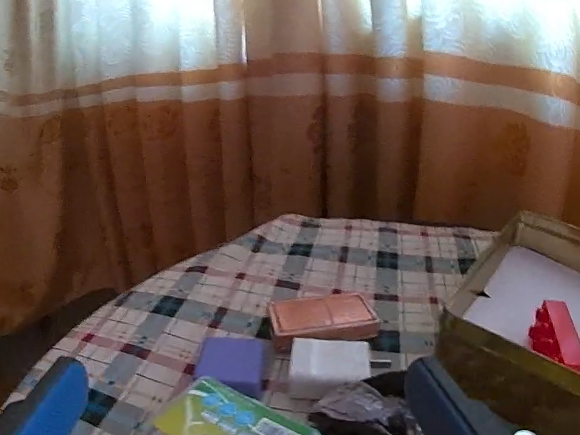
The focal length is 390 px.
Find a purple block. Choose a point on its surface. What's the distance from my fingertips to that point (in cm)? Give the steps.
Where the fingertips would meet: pixel (244, 351), depth ≈ 13.1 cm
Purple block: pixel (232, 364), depth ≈ 22.2 cm
Forward = object depth - fingertip depth = 22.2 - 13.1 = 9.1 cm
Right of the fingertips ≈ -0.7 cm
Down from the fingertips ≈ 3.3 cm
Distance = √(forward² + right² + down²) = √(9.1² + (-0.7)² + 3.3²) = 9.7 cm
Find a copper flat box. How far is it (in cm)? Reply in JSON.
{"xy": [324, 314], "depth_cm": 26.1}
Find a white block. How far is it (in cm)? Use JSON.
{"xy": [329, 359], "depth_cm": 21.5}
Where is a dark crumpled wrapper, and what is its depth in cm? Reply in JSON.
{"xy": [373, 423], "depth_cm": 16.3}
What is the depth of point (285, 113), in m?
0.56
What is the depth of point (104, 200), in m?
1.08
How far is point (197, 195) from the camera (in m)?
0.81
